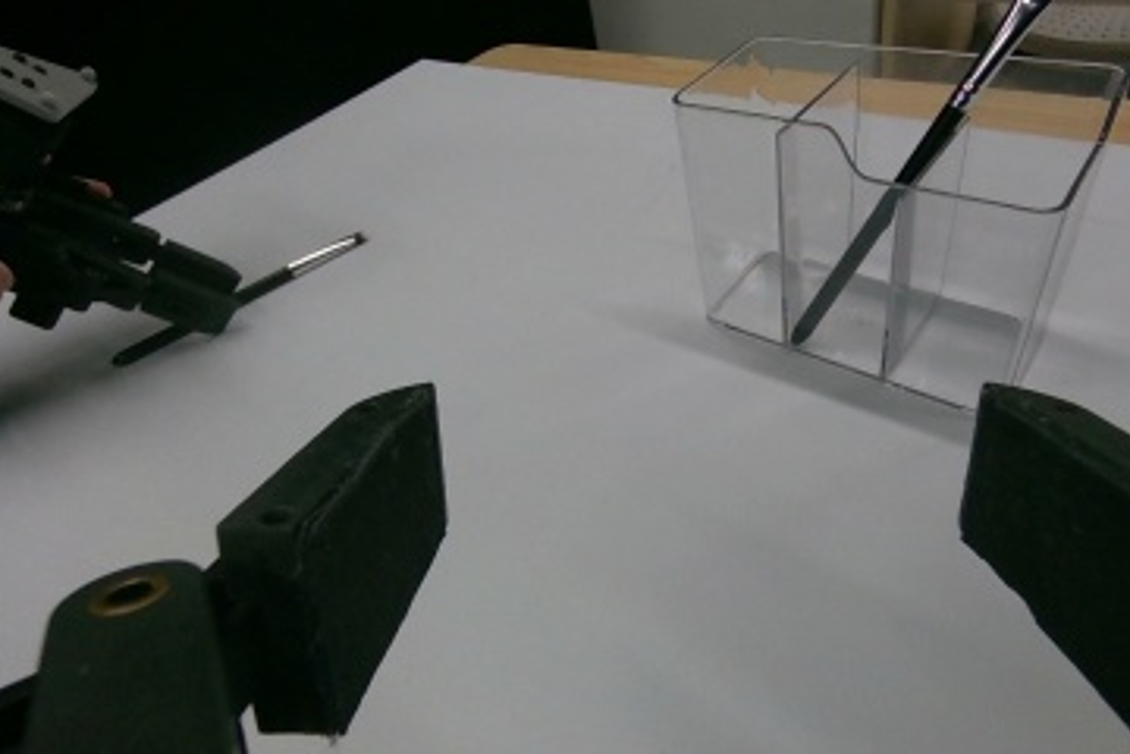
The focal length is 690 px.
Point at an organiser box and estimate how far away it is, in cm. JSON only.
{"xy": [808, 114], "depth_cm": 22.6}
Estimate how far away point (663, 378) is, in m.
0.29
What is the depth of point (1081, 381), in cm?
24.6
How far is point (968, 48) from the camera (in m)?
1.80
